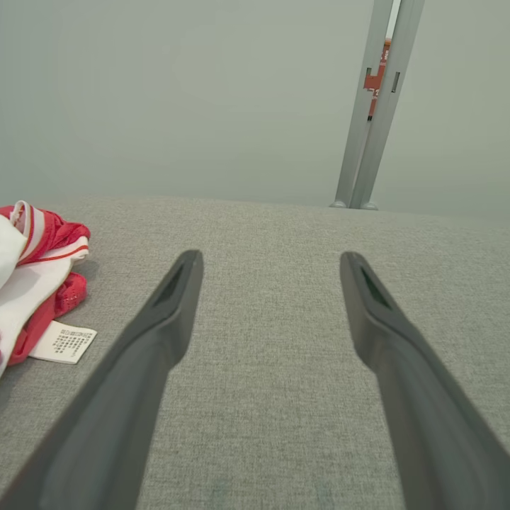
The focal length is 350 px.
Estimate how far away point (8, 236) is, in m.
0.216
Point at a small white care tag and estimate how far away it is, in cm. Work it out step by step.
Pixel: (64, 342)
Edge pixels: (58, 362), (66, 325)
Size in pixels = √((66 - 58)² + (362 - 325)²) = 38 px
Actual size ≈ 2.5 cm
Depth = focal length · actual size / size in pixels = 350 · 2.5 / 38 = 23.0 cm
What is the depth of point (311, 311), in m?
0.254
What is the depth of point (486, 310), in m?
0.268
